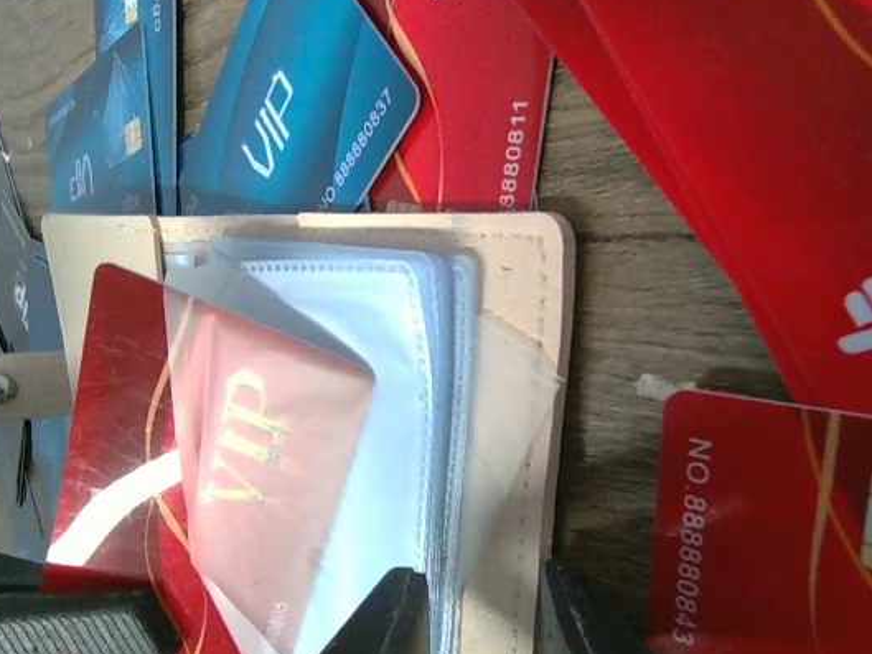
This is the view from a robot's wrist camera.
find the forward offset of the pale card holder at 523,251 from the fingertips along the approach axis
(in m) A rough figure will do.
About 0.02 meters along the axis.

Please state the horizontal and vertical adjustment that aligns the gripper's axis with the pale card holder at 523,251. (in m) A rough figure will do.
The in-plane displacement from the gripper axis to the pale card holder at 523,251 amounts to 0.01 meters right and 0.05 meters up.

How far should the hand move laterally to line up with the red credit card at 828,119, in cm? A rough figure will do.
Something like 3 centimeters right.

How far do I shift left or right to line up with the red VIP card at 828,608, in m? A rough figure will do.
For the red VIP card at 828,608: 0.04 meters right.

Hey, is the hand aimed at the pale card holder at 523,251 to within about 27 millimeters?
No.

